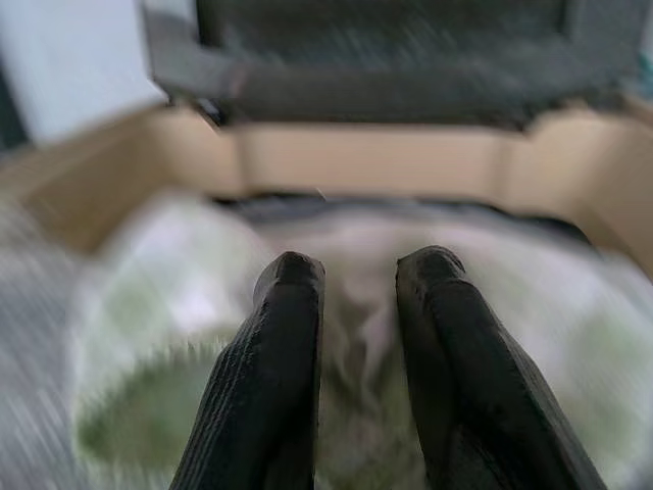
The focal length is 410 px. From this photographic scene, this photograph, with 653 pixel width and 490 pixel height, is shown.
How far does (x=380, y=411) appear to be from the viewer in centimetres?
8.1

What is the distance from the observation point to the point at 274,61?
399 mm

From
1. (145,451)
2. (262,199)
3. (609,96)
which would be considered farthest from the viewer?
(262,199)

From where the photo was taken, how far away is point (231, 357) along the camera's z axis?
62 millimetres

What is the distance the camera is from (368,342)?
0.292 feet

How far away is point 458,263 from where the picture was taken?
0.081m

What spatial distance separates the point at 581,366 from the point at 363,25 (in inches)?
14.63

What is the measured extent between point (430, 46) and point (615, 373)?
1.160 ft

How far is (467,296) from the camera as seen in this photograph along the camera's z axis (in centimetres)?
6.9

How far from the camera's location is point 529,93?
13.93 inches

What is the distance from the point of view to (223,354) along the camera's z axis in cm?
6.4

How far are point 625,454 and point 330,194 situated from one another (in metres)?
0.386

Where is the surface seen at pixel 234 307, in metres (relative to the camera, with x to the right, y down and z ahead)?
(-0.019, 0.014, 0.086)

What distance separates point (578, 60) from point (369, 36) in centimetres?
17.7

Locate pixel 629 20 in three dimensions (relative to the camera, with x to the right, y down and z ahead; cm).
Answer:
(23.4, -17.0, 31.6)

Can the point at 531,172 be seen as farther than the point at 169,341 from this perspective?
Yes

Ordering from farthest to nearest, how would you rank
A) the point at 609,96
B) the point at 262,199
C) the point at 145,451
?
1. the point at 262,199
2. the point at 609,96
3. the point at 145,451

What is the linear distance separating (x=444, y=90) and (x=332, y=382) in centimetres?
34.7

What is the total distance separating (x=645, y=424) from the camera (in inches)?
2.84

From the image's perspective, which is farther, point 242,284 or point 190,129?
point 190,129

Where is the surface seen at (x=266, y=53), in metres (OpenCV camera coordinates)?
(-0.058, -0.183, 0.399)

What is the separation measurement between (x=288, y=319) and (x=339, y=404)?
0.029 meters

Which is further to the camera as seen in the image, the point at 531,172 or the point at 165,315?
the point at 531,172
